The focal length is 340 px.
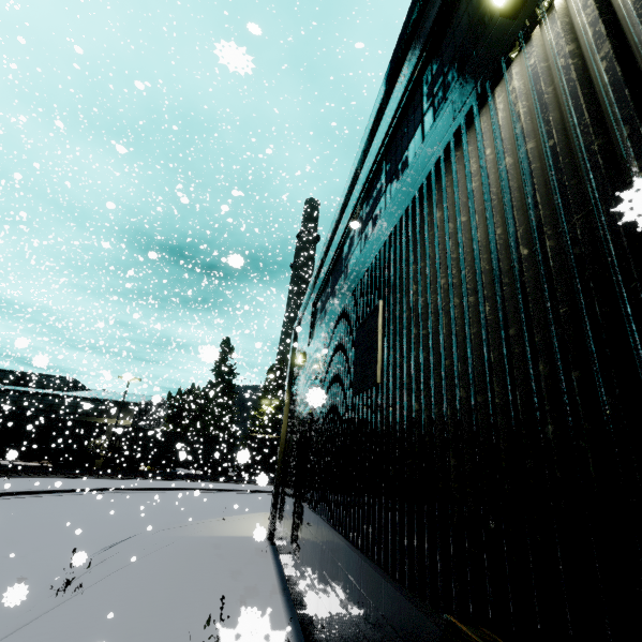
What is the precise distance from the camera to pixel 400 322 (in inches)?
135

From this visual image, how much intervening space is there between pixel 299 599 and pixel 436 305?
6.24 metres

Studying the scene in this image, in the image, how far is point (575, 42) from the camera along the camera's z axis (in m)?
1.72

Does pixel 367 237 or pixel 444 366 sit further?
pixel 367 237

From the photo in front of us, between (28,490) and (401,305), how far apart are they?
75.1 feet

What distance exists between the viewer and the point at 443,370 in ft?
8.16

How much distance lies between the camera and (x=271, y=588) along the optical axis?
7.28 meters

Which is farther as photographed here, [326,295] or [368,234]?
[326,295]

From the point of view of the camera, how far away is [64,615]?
214 inches

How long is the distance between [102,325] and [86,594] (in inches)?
240

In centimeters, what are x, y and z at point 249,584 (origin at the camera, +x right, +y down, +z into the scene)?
(-153, 566, 740)

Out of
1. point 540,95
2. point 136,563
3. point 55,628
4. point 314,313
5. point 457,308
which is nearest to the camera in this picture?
point 540,95

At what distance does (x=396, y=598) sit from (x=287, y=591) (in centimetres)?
592

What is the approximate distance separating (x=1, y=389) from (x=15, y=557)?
4457cm

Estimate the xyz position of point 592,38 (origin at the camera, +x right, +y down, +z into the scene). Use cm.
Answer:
(129, -135, 161)

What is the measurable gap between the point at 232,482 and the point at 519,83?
126 ft

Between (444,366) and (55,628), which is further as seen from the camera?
(55,628)

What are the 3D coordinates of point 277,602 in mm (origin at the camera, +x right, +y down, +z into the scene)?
(-834, 5415, 6620)

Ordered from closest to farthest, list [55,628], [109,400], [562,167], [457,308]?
1. [562,167]
2. [457,308]
3. [55,628]
4. [109,400]

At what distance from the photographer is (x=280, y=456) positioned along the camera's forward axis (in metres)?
12.5

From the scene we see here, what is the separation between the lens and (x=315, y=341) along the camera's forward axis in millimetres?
9026

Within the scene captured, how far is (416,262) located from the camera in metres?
3.27

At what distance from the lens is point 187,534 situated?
11303 millimetres
